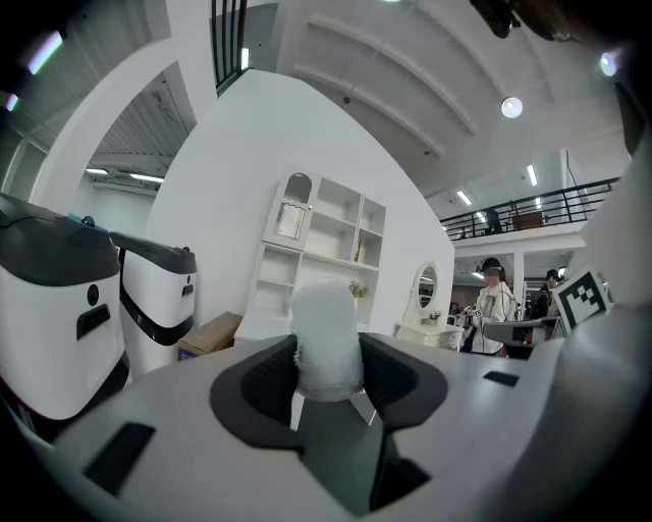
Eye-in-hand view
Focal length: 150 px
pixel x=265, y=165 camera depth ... 1.22 metres
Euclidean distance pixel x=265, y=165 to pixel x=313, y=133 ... 0.71 metres
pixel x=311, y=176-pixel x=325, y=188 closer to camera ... Pixel x=311, y=176
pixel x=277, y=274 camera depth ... 1.24 metres
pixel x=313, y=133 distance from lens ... 1.41 metres
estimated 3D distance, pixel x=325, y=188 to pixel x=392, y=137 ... 4.81 metres
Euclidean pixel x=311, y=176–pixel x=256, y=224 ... 0.59 metres
